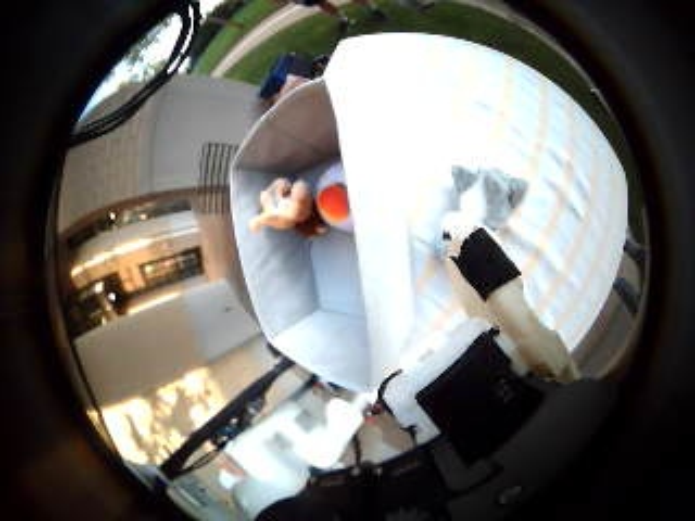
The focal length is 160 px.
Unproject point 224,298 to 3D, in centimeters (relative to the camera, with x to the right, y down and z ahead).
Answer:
(-285.7, 99.8, 326.2)

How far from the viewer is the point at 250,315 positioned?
3.178 metres

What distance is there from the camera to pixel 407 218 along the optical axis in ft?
0.792

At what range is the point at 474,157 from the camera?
0.543 feet

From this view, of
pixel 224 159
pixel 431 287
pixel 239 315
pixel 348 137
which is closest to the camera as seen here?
pixel 348 137

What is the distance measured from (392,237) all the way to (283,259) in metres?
0.226

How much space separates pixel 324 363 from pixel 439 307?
0.202 m

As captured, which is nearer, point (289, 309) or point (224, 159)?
point (289, 309)

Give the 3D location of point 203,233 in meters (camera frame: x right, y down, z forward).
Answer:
(-4.373, -0.692, 3.999)

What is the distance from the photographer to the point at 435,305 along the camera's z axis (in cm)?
24.6

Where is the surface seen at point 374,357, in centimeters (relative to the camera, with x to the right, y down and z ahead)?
(2.6, 9.2, 13.5)

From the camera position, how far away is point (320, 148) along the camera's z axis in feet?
0.788

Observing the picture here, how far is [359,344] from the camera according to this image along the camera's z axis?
0.246 metres

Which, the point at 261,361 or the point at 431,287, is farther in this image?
the point at 261,361

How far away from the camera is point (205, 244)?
4.062 metres

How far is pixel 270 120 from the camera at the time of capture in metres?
0.155

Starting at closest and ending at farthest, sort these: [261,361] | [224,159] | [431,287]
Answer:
[431,287] → [224,159] → [261,361]

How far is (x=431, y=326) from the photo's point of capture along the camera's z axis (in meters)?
0.256

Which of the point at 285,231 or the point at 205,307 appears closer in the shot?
the point at 285,231

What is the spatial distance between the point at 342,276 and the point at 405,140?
0.267m

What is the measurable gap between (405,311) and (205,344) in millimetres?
3842

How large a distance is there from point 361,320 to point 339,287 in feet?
0.260

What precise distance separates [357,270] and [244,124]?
53.11 inches
